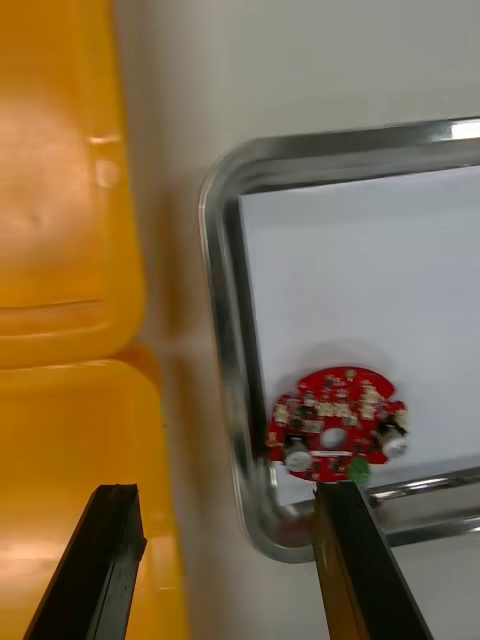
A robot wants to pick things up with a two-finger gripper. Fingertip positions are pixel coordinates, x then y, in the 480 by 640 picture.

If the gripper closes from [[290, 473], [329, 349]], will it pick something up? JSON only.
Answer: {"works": true}

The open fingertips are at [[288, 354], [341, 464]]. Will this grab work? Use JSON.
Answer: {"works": false, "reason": "slips"}

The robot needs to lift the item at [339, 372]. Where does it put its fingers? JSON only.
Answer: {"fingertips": [[293, 473], [336, 350]]}

